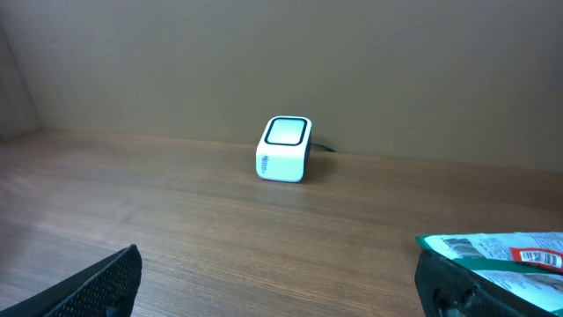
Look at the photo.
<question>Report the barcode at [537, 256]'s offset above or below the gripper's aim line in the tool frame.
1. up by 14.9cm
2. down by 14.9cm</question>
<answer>2. down by 14.9cm</answer>
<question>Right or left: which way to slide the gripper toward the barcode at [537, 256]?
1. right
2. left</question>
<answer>1. right</answer>
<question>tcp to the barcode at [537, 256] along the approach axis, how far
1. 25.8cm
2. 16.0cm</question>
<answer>2. 16.0cm</answer>
